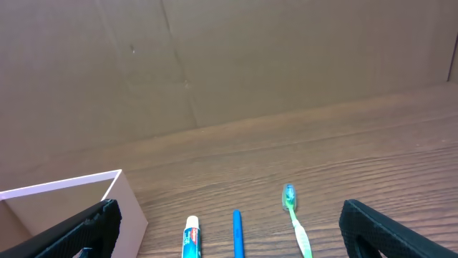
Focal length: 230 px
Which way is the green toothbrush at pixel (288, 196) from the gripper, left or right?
Right
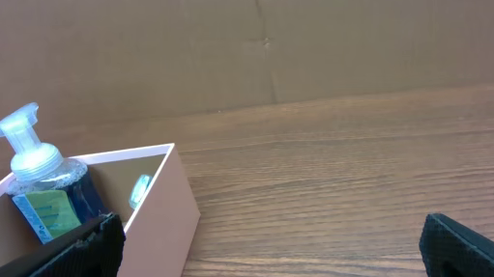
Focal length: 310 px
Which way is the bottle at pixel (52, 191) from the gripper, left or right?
Left
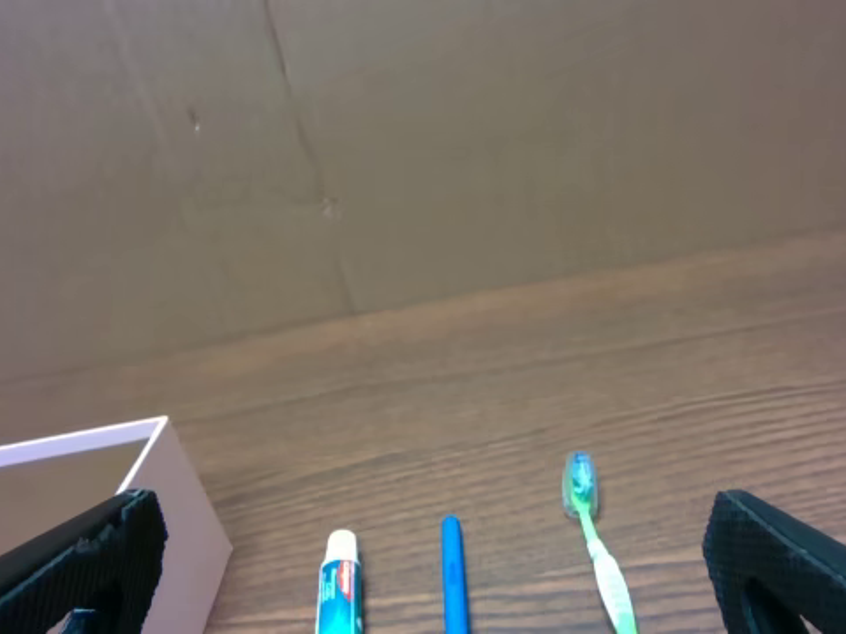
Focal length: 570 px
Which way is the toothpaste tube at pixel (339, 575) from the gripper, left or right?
Left
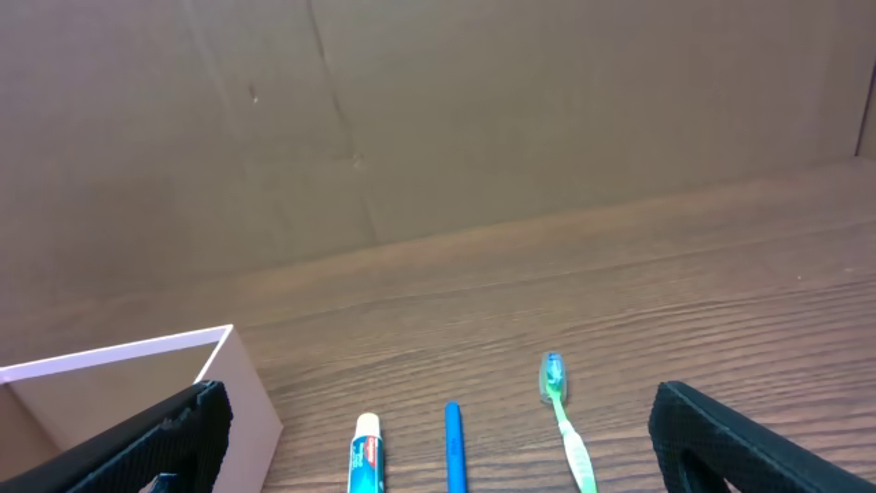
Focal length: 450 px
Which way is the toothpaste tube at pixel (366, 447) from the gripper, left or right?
Left
